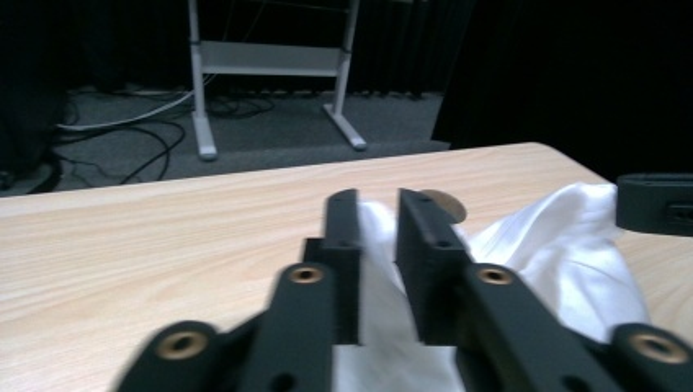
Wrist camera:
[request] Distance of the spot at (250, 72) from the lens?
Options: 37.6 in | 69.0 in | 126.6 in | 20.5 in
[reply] 69.0 in
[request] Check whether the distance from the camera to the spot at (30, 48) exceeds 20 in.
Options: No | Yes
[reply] Yes
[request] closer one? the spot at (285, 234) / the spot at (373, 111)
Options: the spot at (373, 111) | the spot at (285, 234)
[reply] the spot at (285, 234)
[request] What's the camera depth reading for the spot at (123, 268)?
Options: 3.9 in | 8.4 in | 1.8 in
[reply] 8.4 in
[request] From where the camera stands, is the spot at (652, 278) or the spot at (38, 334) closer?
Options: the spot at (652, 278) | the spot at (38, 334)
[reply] the spot at (38, 334)
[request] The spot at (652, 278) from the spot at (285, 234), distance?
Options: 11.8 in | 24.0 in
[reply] 11.8 in
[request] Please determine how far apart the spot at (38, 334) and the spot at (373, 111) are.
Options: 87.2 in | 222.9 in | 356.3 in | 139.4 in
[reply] 87.2 in
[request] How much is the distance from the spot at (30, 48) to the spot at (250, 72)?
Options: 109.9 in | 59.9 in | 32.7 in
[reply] 32.7 in
